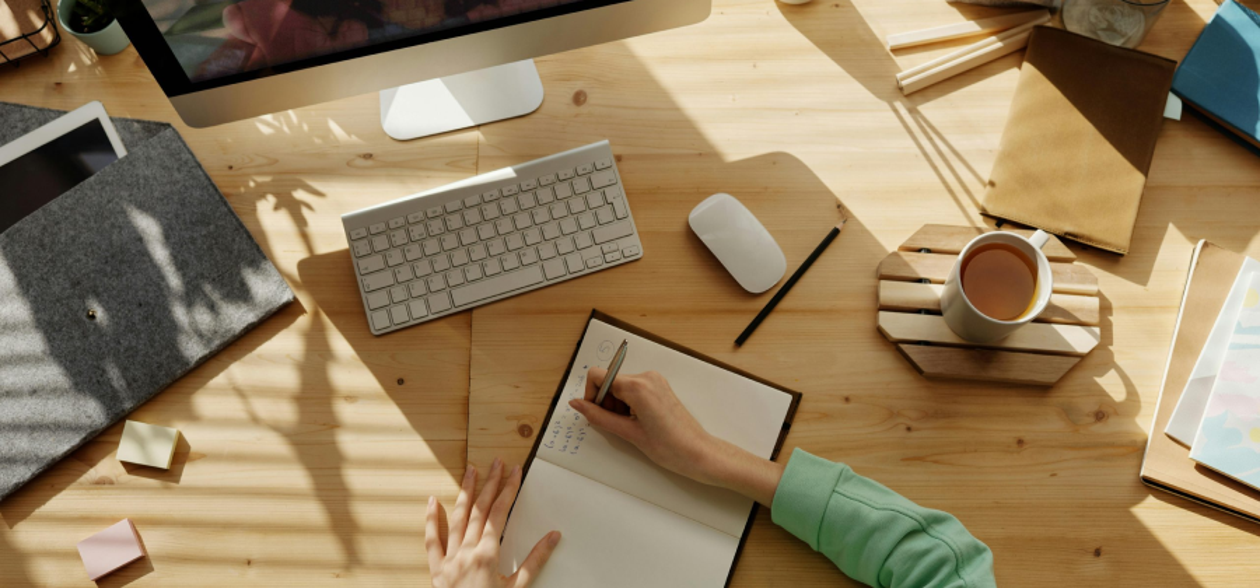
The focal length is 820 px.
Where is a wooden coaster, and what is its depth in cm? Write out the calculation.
Position in the image: (990, 359)
Opposite edges: (881, 291), (1096, 336)
Span in the image = √((1096 − 881)² + (336 − 291)²) = 220 px
True span ≈ 20.8 cm
Depth = focal length × true span / span in the image = 820 × 20.8 / 220 = 77.5 cm
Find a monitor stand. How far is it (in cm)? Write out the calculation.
Position in the image: (461, 101)
Opposite edges: (381, 118), (541, 83)
Span in the image = √((541 − 381)² + (118 − 83)²) = 164 px
True span ≈ 17.3 cm
Depth = focal length × true span / span in the image = 820 × 17.3 / 164 = 86.5 cm
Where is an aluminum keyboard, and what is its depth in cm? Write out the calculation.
Position in the image: (490, 237)
Opposite edges: (359, 276), (625, 198)
Span in the image = √((625 − 359)² + (276 − 198)²) = 277 px
True span ≈ 27.3 cm
Depth = focal length × true span / span in the image = 820 × 27.3 / 277 = 80.8 cm
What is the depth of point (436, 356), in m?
0.79
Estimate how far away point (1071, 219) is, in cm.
79.9
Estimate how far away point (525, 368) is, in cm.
77.9
